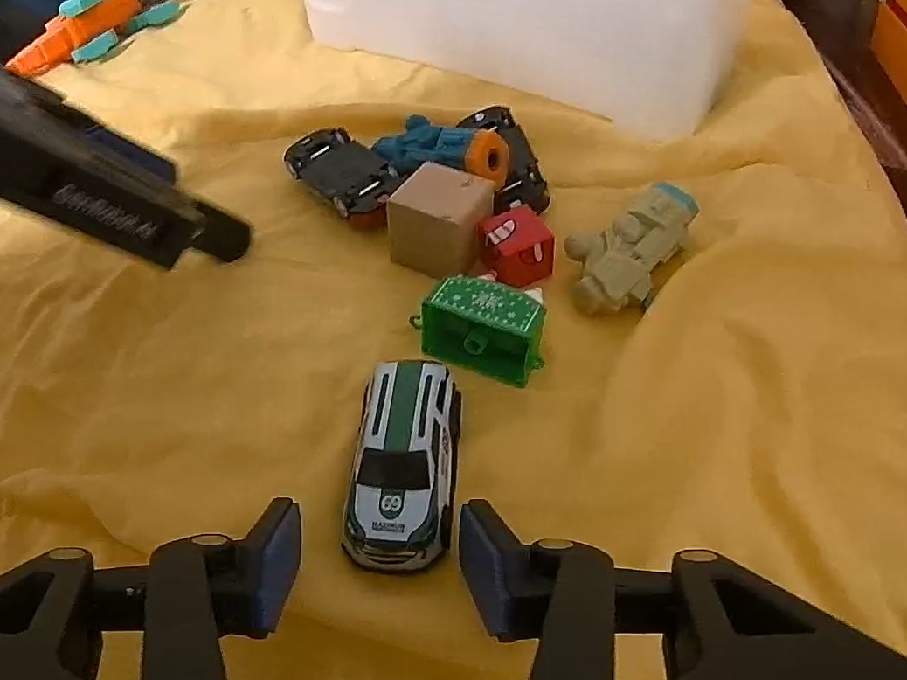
Edge to edge, the white-and-green toy car spans 0.027 metres.
In terms of distance to the camera, between the yellow cloth and the white-and-green toy car the larger belongs to the yellow cloth.
The yellow cloth seen at [41, 391] and the white-and-green toy car seen at [405, 454] are 0.140 metres apart.
